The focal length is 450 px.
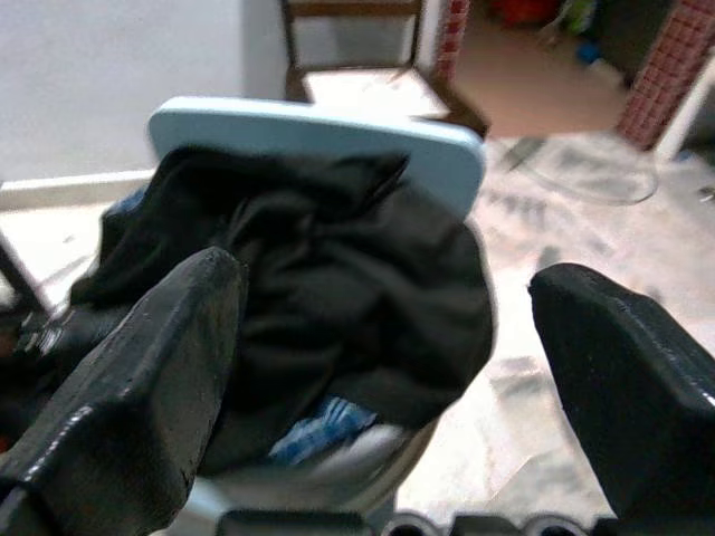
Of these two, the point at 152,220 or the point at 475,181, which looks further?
the point at 475,181

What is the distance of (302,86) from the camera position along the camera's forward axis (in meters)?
1.029

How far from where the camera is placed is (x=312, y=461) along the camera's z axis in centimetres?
26.9

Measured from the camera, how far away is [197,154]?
330mm

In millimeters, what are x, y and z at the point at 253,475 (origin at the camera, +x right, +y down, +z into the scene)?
(-61, 123, 267)

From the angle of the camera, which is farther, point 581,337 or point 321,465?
point 321,465

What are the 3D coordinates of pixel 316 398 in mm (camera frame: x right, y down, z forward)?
(-25, 81, 280)

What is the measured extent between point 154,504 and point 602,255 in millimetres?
1441

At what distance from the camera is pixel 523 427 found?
0.924m

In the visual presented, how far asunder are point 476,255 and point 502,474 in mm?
643

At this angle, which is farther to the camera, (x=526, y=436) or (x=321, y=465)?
(x=526, y=436)

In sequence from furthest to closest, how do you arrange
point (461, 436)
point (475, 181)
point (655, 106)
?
1. point (655, 106)
2. point (461, 436)
3. point (475, 181)

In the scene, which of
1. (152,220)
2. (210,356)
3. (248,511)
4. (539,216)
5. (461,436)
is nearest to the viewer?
(248,511)

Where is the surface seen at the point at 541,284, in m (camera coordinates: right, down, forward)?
(0.041, 0.004, 0.101)

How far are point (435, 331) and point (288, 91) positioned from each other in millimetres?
862

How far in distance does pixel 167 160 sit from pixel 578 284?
0.313 m

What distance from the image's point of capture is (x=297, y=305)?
0.961 ft

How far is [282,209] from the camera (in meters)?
0.328

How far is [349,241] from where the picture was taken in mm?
326

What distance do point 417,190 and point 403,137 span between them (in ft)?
0.314

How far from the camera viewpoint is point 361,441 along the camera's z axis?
0.281 meters

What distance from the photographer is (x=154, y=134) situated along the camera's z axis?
0.510 meters

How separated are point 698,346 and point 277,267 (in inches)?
10.43
